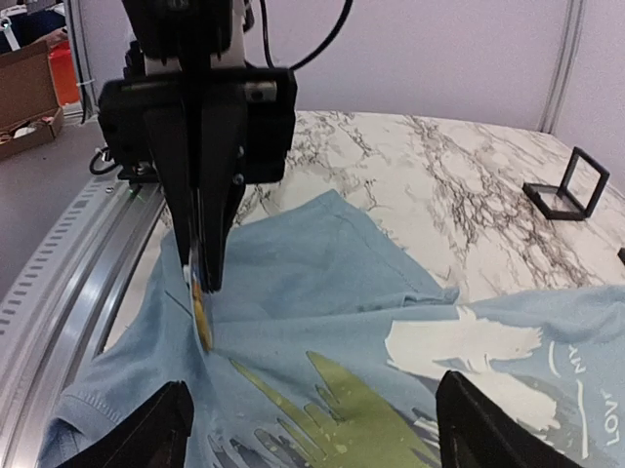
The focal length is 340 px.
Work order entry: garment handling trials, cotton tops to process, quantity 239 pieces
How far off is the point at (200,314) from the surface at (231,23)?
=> The surface at (231,23) and the point at (200,314) are 106 mm apart.
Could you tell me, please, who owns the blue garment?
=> I'm afraid I can't tell who owns it from the photo.
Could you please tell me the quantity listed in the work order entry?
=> 239 pieces
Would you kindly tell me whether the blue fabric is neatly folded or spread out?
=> It is spread out loosely over the table, with some wrinkles.
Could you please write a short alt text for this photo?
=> A black robot gripper holds up part of a light blue printed garment on a marble-patterned table.
